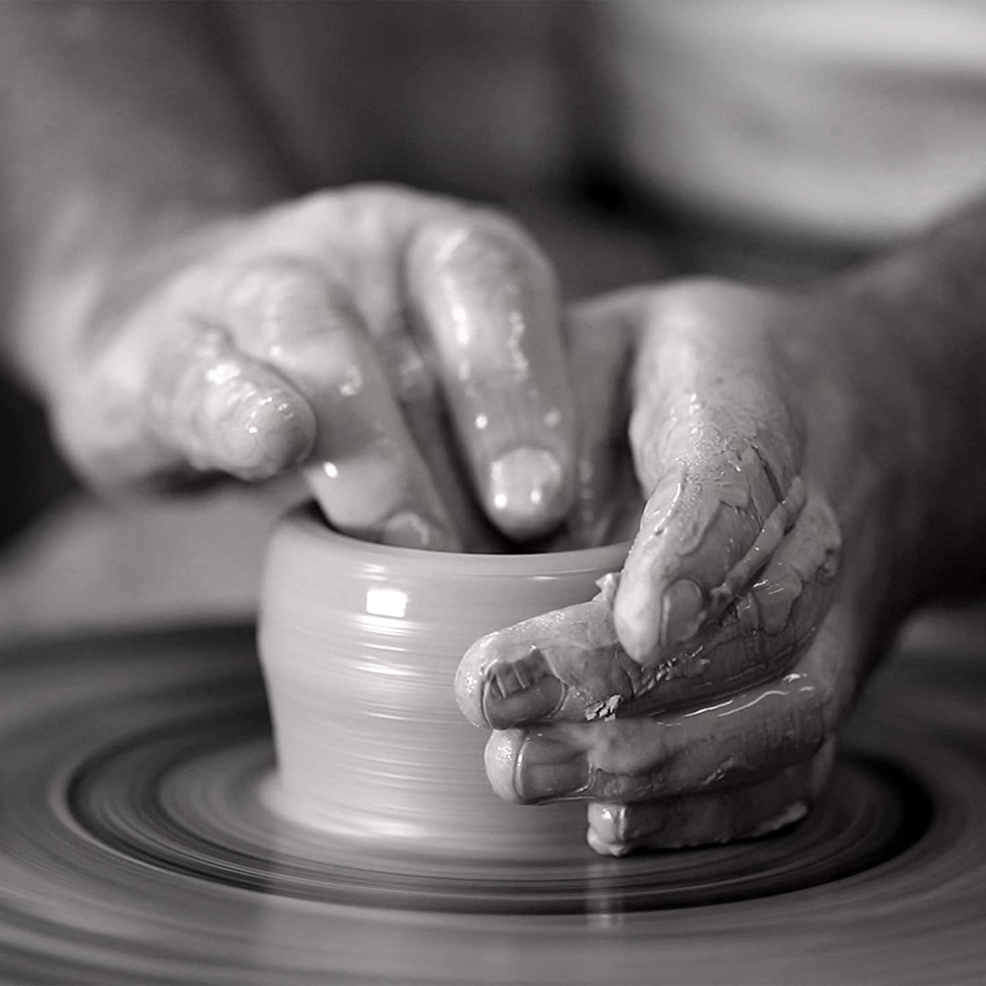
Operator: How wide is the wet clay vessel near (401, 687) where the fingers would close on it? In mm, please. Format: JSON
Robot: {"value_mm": 75}
